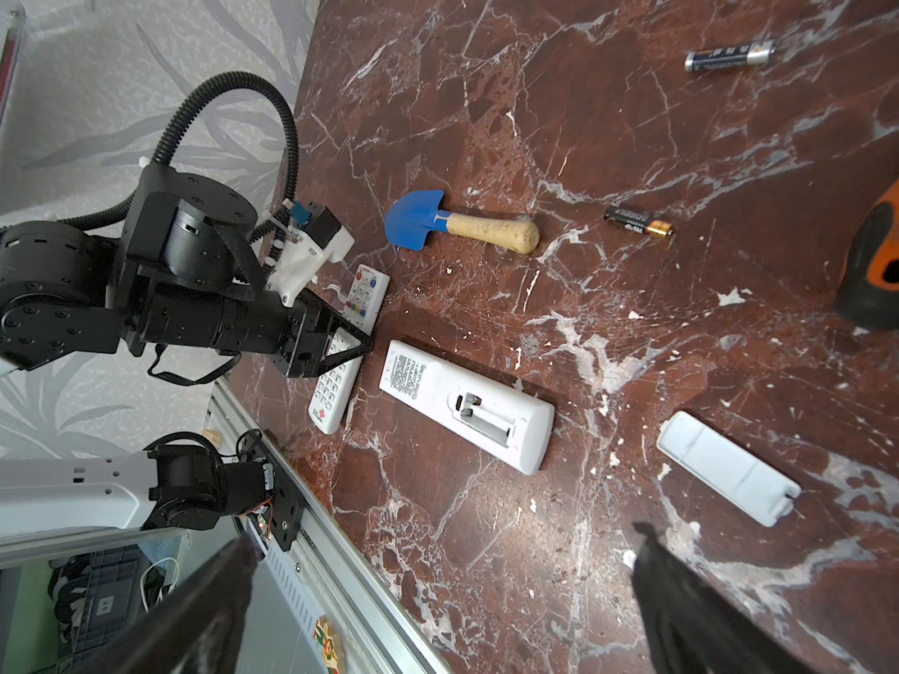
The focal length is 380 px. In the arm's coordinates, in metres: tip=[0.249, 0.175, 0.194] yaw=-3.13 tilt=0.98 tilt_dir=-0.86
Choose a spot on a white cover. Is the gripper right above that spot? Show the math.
White cover: at (727, 467)
Where the gripper would land: (649, 482)
Offset right in the image ≈ 0.040 m
Offset up in the image ≈ 0.011 m
Image right, in the arm's axes = (cos(yaw), sin(yaw)) = (cos(-3.13), sin(-3.13)) = (-1.000, -0.012)
Image up, in the arm's axes = (-sin(yaw), cos(yaw)) = (0.012, -1.000)
Move = offset right × image right + offset up × image up = 0.040 × (-1.000, -0.012) + 0.011 × (0.012, -1.000) = (-0.040, -0.011) m
Goal = tip + move = (0.249, 0.175) + (-0.040, -0.011) = (0.209, 0.164) m
Length of the move = √((-0.040)² + (-0.011)²) = 0.041 m
Lined up (within 0.02 m)? 0.041 ≥ 0.02, so no
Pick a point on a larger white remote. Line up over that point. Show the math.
Larger white remote: at (467, 402)
Where the gripper would land: (649, 482)
Offset right in the image ≈ -0.122 m
Offset up in the image ≈ 0.049 m
Image right, in the arm's axes = (cos(yaw), sin(yaw)) = (cos(-3.13), sin(-3.13)) = (-1.000, -0.012)
Image up, in the arm's axes = (-sin(yaw), cos(yaw)) = (0.012, -1.000)
Move = offset right × image right + offset up × image up = -0.122 × (-1.000, -0.012) + 0.049 × (0.012, -1.000) = (0.123, -0.048) m
Goal = tip + move = (0.249, 0.175) + (0.123, -0.048) = (0.372, 0.127) m
Length of the move = √(0.123² + (-0.048)²) = 0.132 m
Lined up already (within 0.02 m)? 0.132 ≥ 0.02, so no
